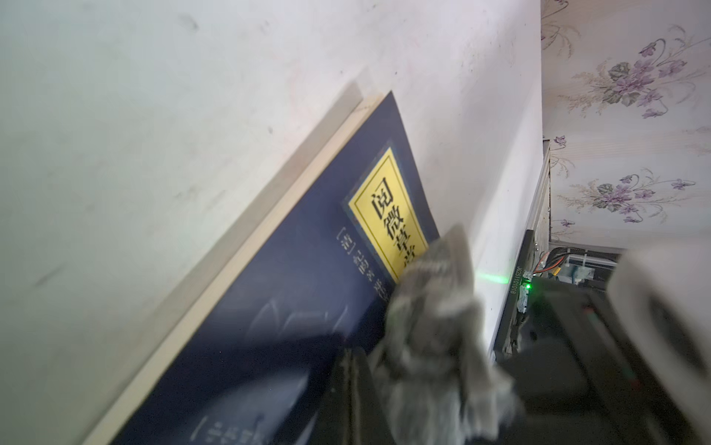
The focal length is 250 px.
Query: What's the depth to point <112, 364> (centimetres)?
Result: ~5.4 cm
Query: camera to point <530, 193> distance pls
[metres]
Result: ~0.404 m
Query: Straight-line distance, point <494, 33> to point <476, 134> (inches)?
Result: ~3.4 in
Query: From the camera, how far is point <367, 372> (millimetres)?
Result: ~80 mm
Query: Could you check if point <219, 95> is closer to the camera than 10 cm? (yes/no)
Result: Yes
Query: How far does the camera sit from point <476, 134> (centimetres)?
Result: ~19.8 cm
